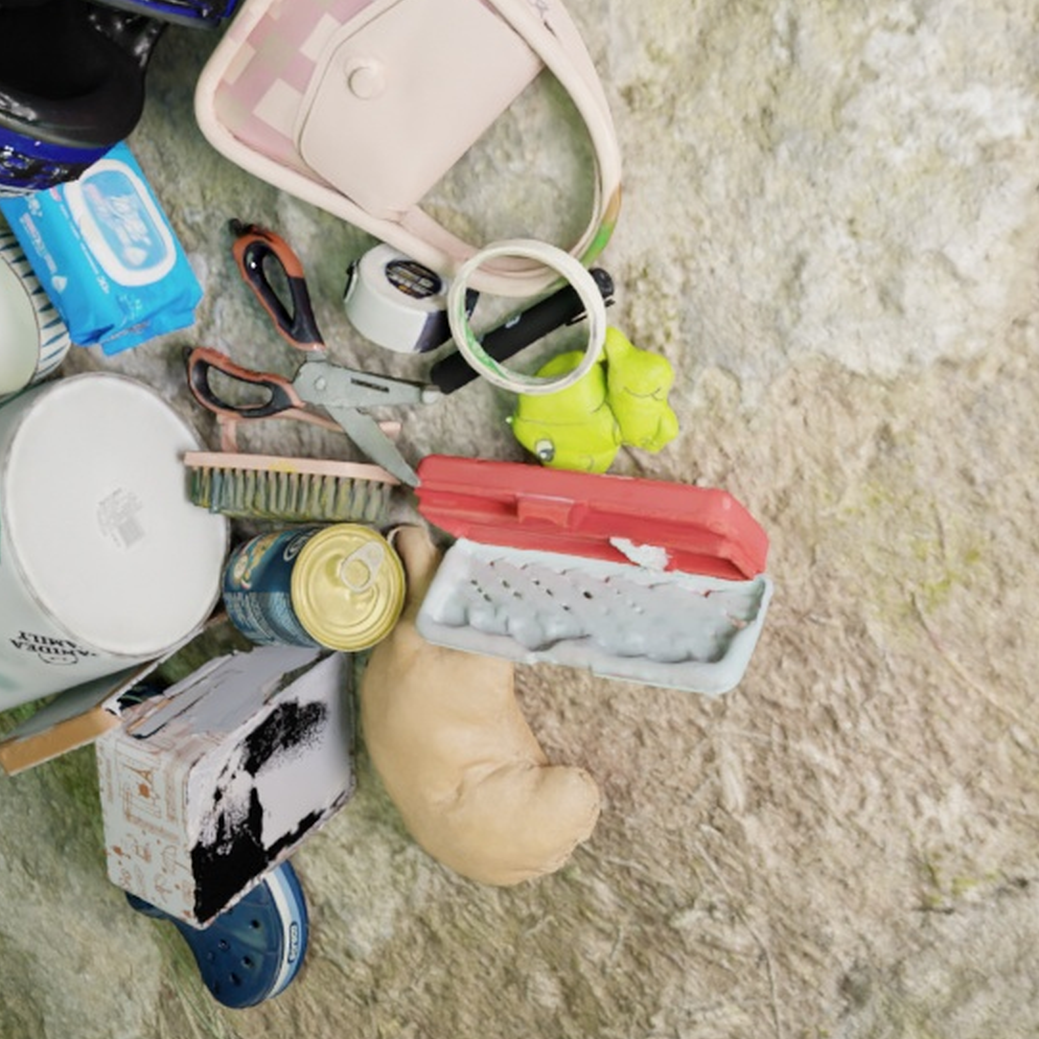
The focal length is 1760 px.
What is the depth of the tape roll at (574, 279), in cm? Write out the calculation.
Opposite edges: (447, 316), (606, 316)
Actual size parallel to the image plane ≈ 8.5 cm
Size in pixels = 606 - 447 = 159 px
Distance = focal length · actual size / size in pixels = 1760 · 8.5 / 159 = 94.1 cm
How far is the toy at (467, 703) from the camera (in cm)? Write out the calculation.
Opposite edges: (394, 536), (591, 835)
Actual size parallel to the image plane ≈ 22.0 cm
Size in pixels = √((591 - 394)² + (835 - 536)²) = 358 px
Distance = focal length · actual size / size in pixels = 1760 · 22.0 / 358 = 108.2 cm
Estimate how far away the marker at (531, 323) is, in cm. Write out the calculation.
Opposite edges: (429, 383), (612, 279)
Actual size parallel to the image plane ≈ 11.8 cm
Size in pixels = √((612 - 429)² + (383 - 279)²) = 210 px
Distance = focal length · actual size / size in pixels = 1760 · 11.8 / 210 = 98.9 cm
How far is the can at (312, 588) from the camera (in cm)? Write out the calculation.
Opposite edges: (221, 588), (405, 588)
Actual size parallel to the image plane ≈ 11.4 cm
Size in pixels = 405 - 221 = 184 px
Distance = focal length · actual size / size in pixels = 1760 · 11.4 / 184 = 109.0 cm
